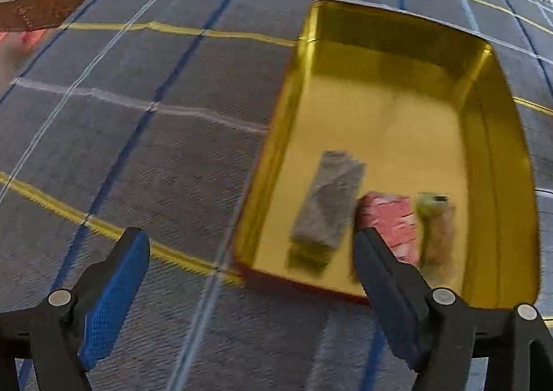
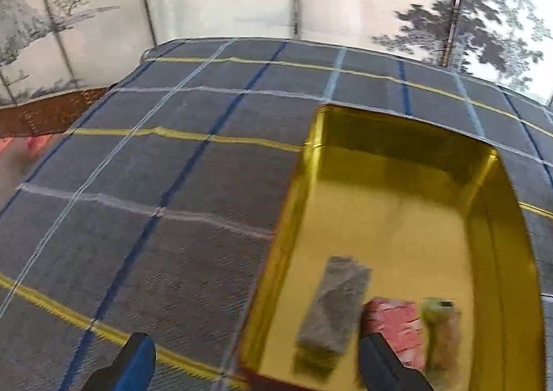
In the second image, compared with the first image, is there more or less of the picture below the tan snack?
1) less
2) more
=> 1
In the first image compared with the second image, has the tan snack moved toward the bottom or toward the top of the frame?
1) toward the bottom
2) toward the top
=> 2
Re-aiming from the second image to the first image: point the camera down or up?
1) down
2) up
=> 1
